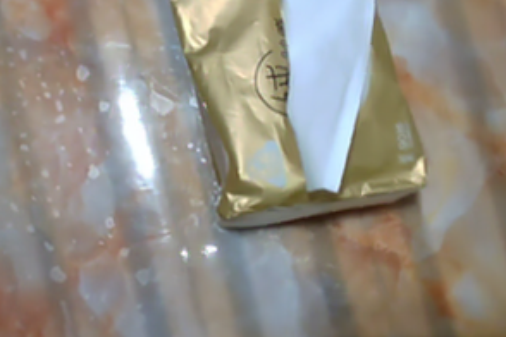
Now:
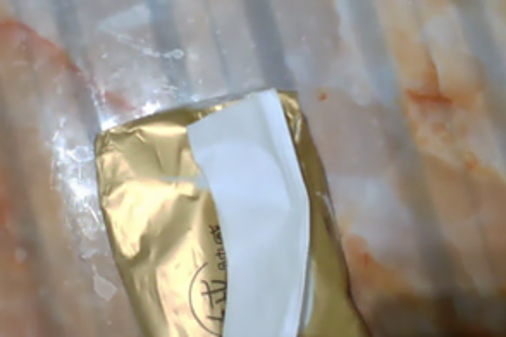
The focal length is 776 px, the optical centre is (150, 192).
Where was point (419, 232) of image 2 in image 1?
[455, 53]
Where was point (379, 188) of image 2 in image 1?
[419, 12]
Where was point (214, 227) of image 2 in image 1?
[278, 21]
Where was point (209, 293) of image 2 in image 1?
[273, 76]
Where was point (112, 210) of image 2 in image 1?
[182, 7]
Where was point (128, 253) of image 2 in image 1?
[197, 45]
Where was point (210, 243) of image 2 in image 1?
[275, 33]
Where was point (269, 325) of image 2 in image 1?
[334, 92]
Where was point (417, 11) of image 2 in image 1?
out of view
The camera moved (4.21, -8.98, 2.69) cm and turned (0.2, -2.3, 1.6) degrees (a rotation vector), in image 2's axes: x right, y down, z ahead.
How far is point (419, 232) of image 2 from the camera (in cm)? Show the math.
In image 1: (455, 53)
Lens distortion: small
Corrected for the turn = (455, 53) rotated by (-0.2, 2.3, -1.6) degrees = (487, 44)
Disparity in y = 44 - 232 = -188 px
Pixels from centre = 44 - 192 = -148 px
Depth = (focal length * move down - pixels from centre * move ahead) / disparity = (776 * (-8.98) - (-148) * 2.69) / (-188) = (-6968.48 - (-398.12)) / (-188) = -6570.36 / (-188) = 34.9 cm
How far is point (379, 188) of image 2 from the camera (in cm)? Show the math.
In image 1: (419, 12)
Lens distortion: small
Corrected for the turn = (419, 12) rotated by (-0.2, 2.3, -1.6) degrees = (449, 4)
Disparity in y = 4 - 188 = -184 px
Pixels from centre = 4 - 192 = -188 px
Depth = (focal length * move down - pixels from centre * move ahead) / disparity = (776 * (-8.98) - (-188) * 2.69) / (-184) = (-6968.48 - (-505.72)) / (-184) = -6462.76 / (-184) = 35.1 cm
